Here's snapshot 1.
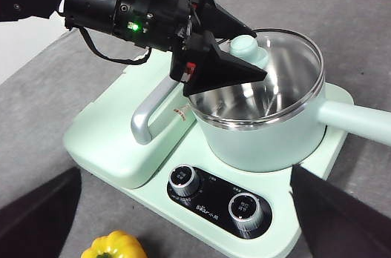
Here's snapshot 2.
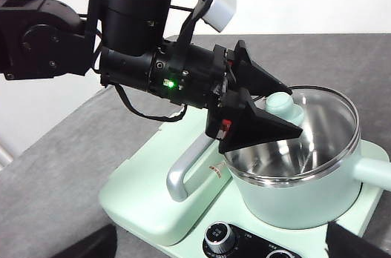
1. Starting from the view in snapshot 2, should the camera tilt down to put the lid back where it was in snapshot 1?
yes
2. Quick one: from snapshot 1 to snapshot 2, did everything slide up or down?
down
